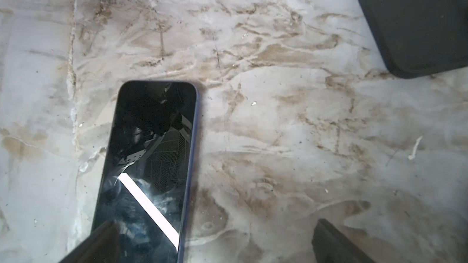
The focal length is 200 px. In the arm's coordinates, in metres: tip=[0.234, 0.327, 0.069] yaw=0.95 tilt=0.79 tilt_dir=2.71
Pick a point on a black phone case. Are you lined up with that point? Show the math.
Black phone case: pixel (422, 2)
Spot straight below the gripper: (228, 215)
Offset right in the image ≈ 0.156 m
Offset up in the image ≈ 0.145 m
Image right, in the arm's axes = (cos(yaw), sin(yaw)) = (cos(0.95), sin(0.95)) = (0.582, 0.813)
Image up, in the arm's axes = (-sin(yaw), cos(yaw)) = (-0.813, 0.582)
Move = offset right · image right + offset up · image up = 0.156 · (0.582, 0.813) + 0.145 · (-0.813, 0.582) = (-0.027, 0.211) m
Goal = tip + move = (0.234, 0.327) + (-0.027, 0.211) = (0.207, 0.538) m
Distance to move = √((-0.027)² + 0.211²) = 0.213 m
Lined up (within 0.02 m)? 0.213 ≥ 0.02, so no
